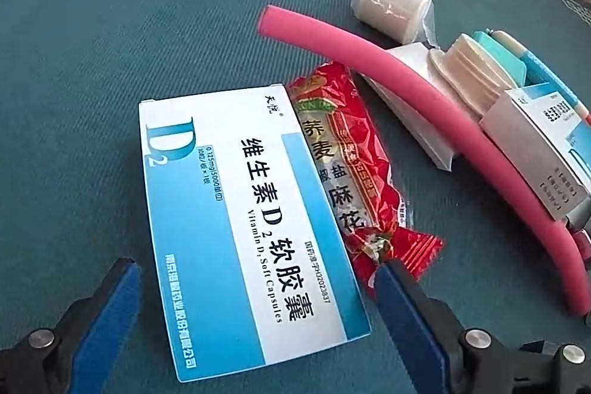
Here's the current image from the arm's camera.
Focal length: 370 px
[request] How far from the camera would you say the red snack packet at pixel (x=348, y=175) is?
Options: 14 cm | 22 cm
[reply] 14 cm
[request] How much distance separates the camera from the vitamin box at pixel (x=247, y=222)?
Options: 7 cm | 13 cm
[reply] 13 cm
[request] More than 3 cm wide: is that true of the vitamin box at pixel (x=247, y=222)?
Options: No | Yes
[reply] Yes
